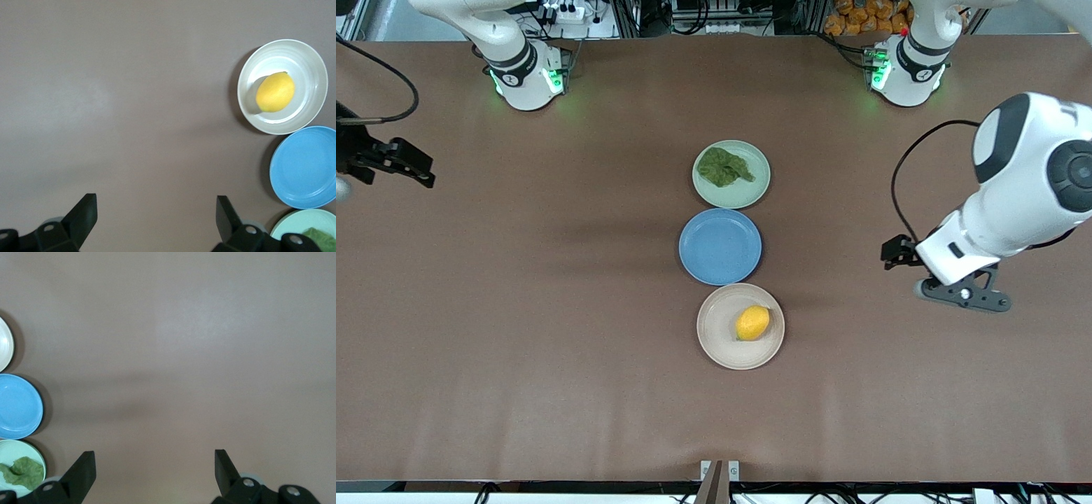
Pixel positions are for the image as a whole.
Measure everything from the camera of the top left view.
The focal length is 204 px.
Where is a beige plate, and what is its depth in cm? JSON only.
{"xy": [310, 112], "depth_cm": 44.1}
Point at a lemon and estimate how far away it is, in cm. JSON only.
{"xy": [274, 92], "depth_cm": 38.8}
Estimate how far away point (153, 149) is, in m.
0.452
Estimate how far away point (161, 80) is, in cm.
43.1
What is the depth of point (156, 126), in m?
0.445
